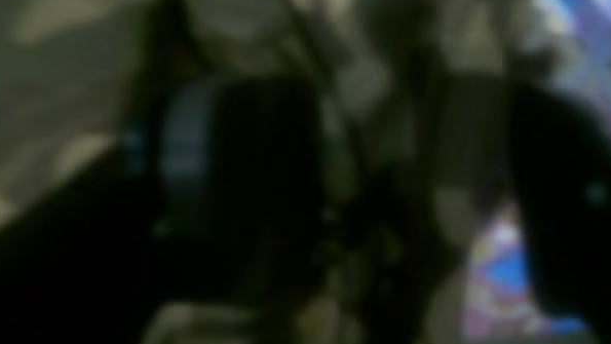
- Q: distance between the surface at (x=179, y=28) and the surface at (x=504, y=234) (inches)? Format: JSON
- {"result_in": 4.1}
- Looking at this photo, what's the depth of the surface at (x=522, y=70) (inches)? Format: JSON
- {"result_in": 5.8}
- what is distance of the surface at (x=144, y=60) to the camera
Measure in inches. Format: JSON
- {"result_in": 5.1}
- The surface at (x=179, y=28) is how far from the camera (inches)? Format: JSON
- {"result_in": 5.0}
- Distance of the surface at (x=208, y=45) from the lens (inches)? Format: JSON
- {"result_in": 5.0}
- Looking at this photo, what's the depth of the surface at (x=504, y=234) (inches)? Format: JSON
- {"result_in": 6.3}
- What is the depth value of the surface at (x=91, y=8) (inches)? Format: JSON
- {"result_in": 5.0}
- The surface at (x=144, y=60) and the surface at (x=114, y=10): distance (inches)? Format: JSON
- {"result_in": 0.5}
